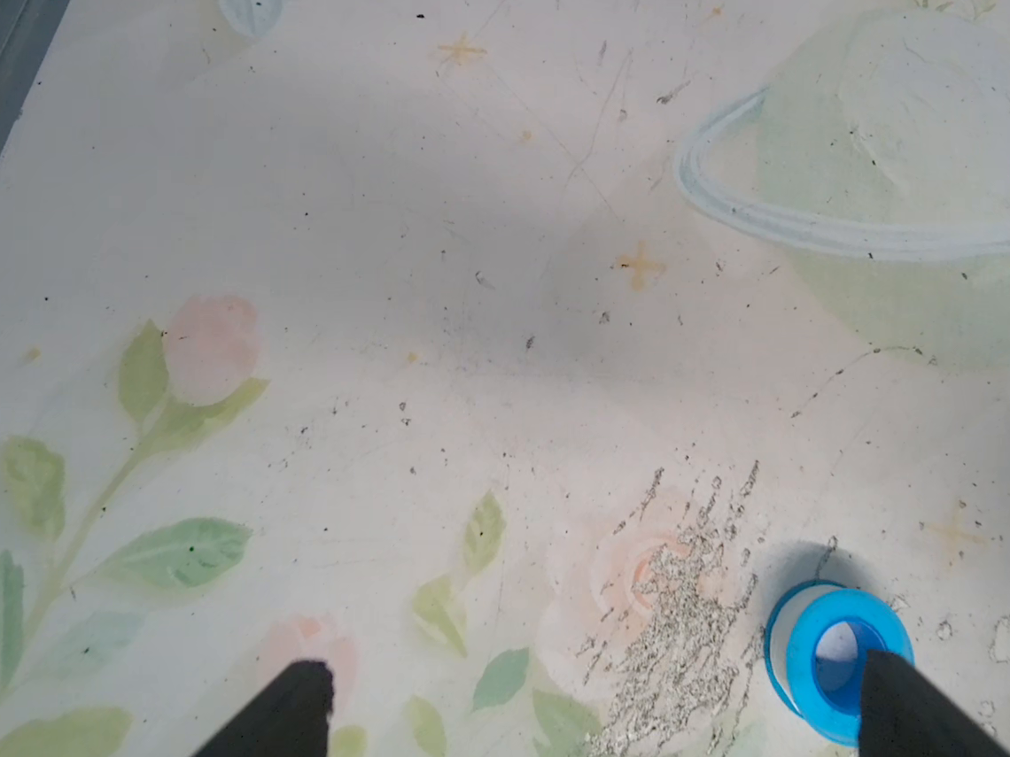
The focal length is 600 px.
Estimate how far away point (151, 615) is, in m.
0.233
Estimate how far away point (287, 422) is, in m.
0.254
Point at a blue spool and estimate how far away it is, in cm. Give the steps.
Pixel: (814, 682)
Opposite edges: (792, 710), (869, 594)
Span in pixels = √((869 − 792)² + (710 − 594)²) = 139 px
Physical span ≈ 5.3 cm
Depth = focal length × physical span / span in pixels = 600 × 5.3 / 139 = 22.9 cm
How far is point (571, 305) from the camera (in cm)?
27.9
